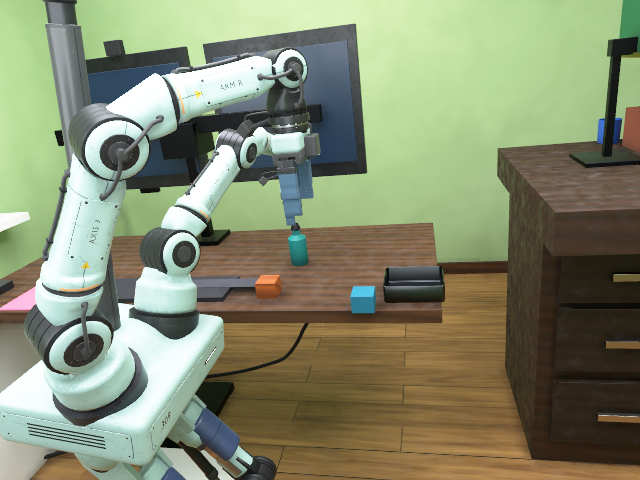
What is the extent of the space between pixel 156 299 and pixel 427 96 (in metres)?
2.22

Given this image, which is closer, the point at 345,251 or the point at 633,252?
the point at 633,252

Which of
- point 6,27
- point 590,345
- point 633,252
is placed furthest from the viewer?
point 6,27

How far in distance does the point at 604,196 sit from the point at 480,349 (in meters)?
1.24

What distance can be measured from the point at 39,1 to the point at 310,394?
267.2cm

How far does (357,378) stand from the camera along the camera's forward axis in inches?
86.19

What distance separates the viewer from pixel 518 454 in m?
1.68

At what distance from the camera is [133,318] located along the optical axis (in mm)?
1036

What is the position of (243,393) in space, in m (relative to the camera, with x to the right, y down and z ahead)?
(-0.351, 0.704, 2.178)

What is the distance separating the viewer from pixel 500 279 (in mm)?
2967

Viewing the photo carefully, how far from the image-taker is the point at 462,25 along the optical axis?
261.2cm

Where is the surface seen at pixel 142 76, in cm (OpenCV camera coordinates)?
(-65.0, -59.9, 173.9)

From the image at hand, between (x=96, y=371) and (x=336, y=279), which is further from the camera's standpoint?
(x=336, y=279)

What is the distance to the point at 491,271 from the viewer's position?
3.06 m

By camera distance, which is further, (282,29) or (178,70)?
(282,29)

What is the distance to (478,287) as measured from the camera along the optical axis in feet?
9.51

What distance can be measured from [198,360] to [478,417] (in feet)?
4.30

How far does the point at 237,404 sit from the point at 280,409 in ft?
0.68

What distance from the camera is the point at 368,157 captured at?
2964 mm

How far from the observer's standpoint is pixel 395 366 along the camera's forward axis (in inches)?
88.32

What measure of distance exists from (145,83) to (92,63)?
4.355 ft

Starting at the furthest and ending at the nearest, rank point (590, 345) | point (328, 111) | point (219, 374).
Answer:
1. point (219, 374)
2. point (328, 111)
3. point (590, 345)

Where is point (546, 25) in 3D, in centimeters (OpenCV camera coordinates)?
(121.0, -114.6, 253.9)
